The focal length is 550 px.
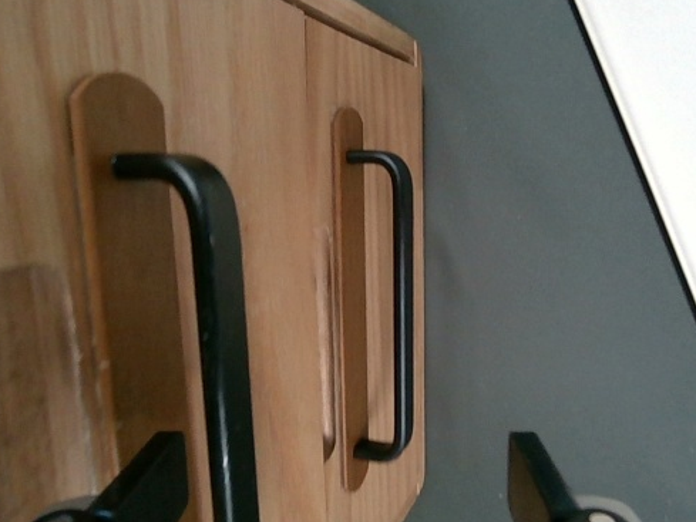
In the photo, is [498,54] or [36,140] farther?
[498,54]

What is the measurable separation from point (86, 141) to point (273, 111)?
0.09 m

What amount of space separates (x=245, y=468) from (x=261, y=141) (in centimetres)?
11.9

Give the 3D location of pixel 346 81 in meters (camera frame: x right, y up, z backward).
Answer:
(0.000, 0.090, -0.274)

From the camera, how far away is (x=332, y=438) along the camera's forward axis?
0.27 meters

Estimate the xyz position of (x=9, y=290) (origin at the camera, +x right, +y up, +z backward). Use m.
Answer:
(-0.077, -0.007, -0.128)

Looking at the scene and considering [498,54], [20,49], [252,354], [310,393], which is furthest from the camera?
[498,54]

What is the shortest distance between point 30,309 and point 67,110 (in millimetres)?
50

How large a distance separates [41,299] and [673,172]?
1.133ft

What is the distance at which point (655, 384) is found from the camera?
0.36 metres

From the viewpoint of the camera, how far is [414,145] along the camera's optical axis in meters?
0.37

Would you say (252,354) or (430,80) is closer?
(252,354)

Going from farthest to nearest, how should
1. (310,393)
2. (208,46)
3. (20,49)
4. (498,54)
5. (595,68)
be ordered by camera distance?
(498,54) → (595,68) → (310,393) → (208,46) → (20,49)

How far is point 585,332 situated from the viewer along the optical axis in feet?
1.22

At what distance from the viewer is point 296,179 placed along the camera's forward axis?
23.6cm

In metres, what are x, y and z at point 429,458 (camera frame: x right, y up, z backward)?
(0.066, -0.160, -0.441)

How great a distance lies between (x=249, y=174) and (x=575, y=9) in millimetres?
260

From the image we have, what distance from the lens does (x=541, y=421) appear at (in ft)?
1.29

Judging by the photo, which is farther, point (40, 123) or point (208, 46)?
point (208, 46)

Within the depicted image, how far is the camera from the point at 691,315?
0.34 m

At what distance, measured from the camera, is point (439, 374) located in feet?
1.39

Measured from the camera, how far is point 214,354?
0.14 m

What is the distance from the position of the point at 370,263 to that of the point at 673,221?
0.20m
